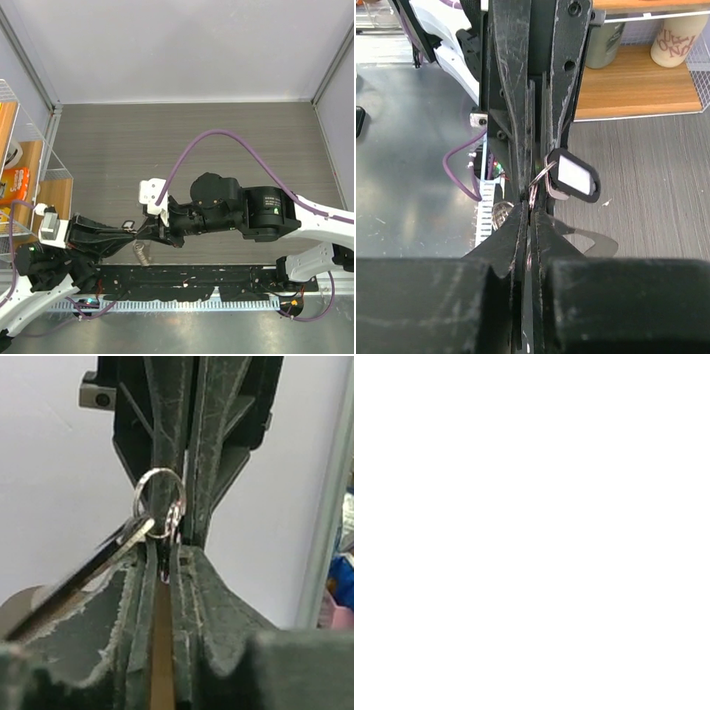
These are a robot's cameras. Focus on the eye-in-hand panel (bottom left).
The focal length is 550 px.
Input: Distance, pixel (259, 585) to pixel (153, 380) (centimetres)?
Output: 79.5 centimetres.
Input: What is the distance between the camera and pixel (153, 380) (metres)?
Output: 0.162 metres.
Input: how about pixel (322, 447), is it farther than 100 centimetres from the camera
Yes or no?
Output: No.
